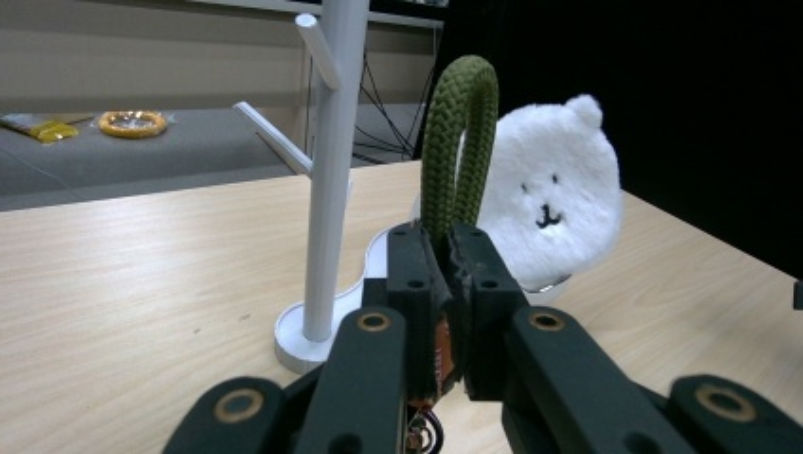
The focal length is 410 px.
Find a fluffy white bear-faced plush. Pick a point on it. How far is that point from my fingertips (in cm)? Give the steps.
Where the fingertips would meet: pixel (436, 254), depth ≈ 11.4 cm
Fluffy white bear-faced plush: pixel (550, 212), depth ≈ 30.0 cm
Ahead = object depth − fingertip depth = 30.0 − 11.4 = 18.6 cm
Right of the fingertips ≈ 9.9 cm
Down from the fingertips ≈ -1.8 cm
Distance = √(ahead² + right² + down²) = √(18.6² + 9.9² + (-1.8)²) = 21.1 cm
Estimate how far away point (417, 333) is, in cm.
8.0
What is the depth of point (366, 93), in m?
1.786
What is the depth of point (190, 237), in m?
0.375
